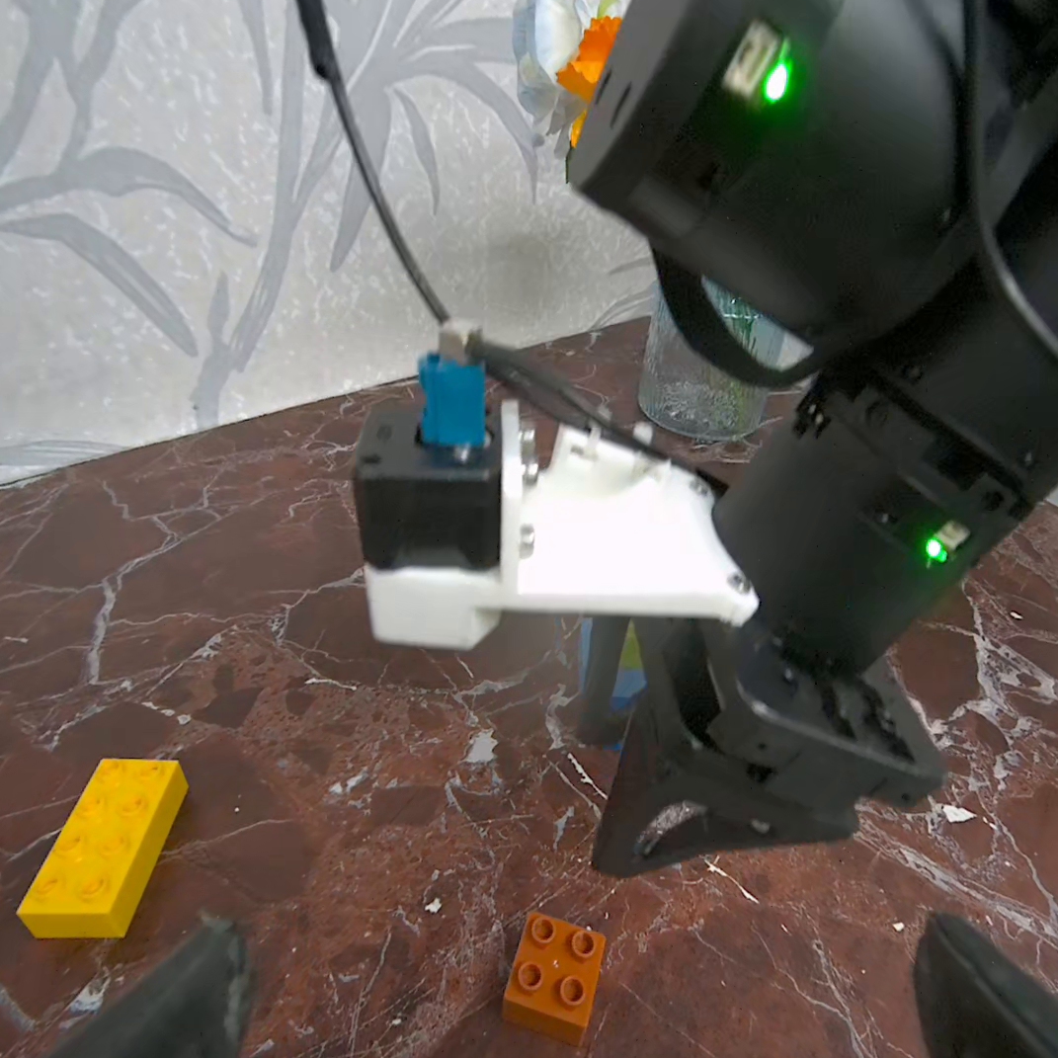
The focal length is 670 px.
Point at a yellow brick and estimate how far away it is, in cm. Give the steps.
Pixel: (94, 876)
Edge pixels: (64, 827), (150, 873)
Size in pixels = √((150 - 64)² + (873 - 827)²) = 98 px
Real size ≈ 3.8 cm
Depth = focal length · real size / size in pixels = 670 · 3.8 / 98 = 26.0 cm
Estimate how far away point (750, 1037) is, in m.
0.258
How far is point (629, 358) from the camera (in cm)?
76.0
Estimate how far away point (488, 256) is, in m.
0.697
